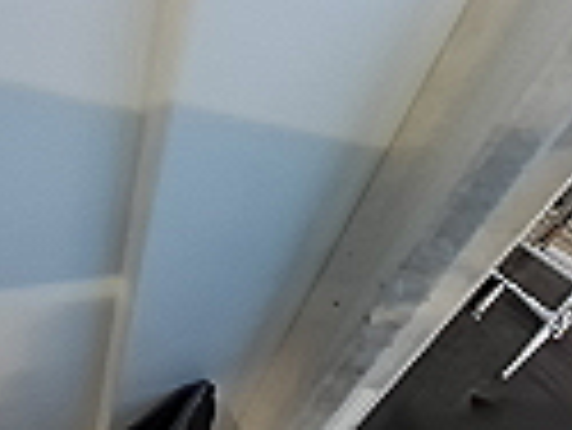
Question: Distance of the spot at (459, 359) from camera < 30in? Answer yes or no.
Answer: no

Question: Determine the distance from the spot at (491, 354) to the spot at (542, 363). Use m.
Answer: It's about 0.222m.

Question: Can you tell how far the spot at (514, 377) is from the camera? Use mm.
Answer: The spot at (514, 377) sits about 1569mm away.

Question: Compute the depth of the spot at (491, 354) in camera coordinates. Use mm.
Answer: It's roughly 1638mm from the lens.

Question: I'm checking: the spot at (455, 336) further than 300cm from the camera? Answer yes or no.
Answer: no

